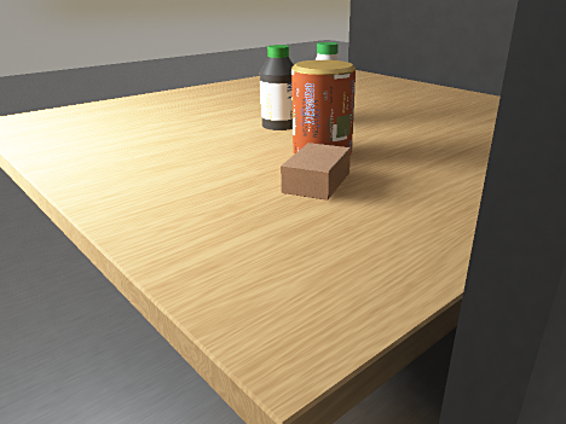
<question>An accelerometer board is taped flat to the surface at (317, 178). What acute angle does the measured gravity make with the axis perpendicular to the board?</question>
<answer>90 deg.</answer>
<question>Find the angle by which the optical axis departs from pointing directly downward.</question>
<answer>64 deg.</answer>
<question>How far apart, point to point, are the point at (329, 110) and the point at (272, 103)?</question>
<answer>6.5 in.</answer>
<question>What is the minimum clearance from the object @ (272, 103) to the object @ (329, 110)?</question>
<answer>3.2 in.</answer>
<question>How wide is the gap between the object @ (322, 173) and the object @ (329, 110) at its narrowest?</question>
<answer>0.5 in.</answer>
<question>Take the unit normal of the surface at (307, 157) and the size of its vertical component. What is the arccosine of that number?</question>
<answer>0 deg.</answer>
